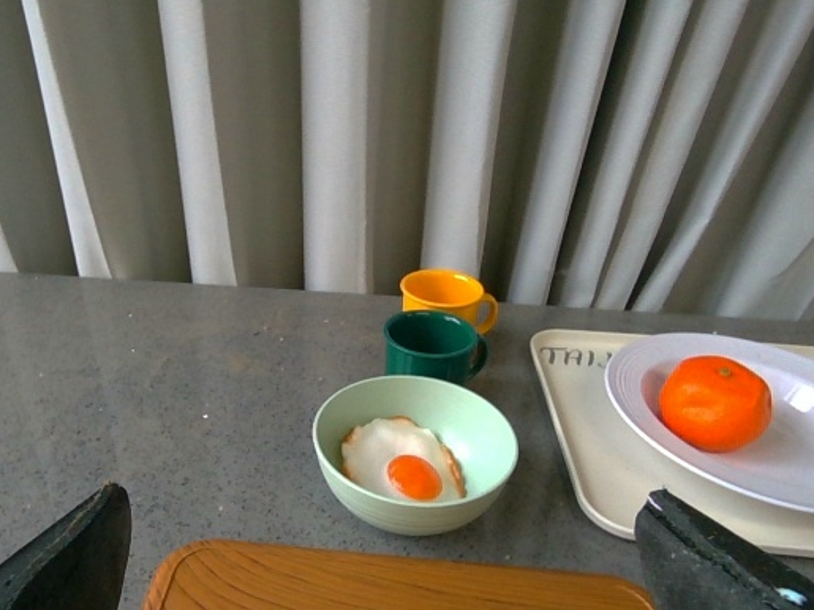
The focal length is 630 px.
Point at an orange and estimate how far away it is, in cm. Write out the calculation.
Location: (713, 400)
Edge pixels: (692, 443), (740, 363)
Size in pixels = sqrt((740 - 692)**2 + (443 - 363)**2) = 93 px
Actual size ~ 7.0 cm
Distance = focal length * actual size / size in pixels = 630 * 7.0 / 93 = 47.4 cm
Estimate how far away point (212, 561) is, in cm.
37.2
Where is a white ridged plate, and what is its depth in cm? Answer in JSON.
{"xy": [781, 468], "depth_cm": 46.6}
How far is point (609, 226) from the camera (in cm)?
63.3
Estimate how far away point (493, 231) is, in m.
0.68
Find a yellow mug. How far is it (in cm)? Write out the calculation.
Location: (460, 301)
Edge pixels: (402, 282), (496, 311)
Size in pixels = sqrt((496 - 402)**2 + (311 - 282)**2) = 98 px
Actual size ~ 9.7 cm
Distance = focal length * actual size / size in pixels = 630 * 9.7 / 98 = 62.4 cm
